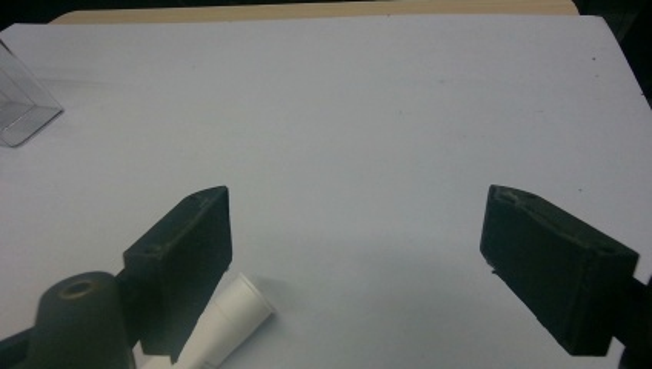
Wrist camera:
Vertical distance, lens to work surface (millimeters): 170
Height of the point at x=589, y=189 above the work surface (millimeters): 0
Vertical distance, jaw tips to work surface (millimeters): 78
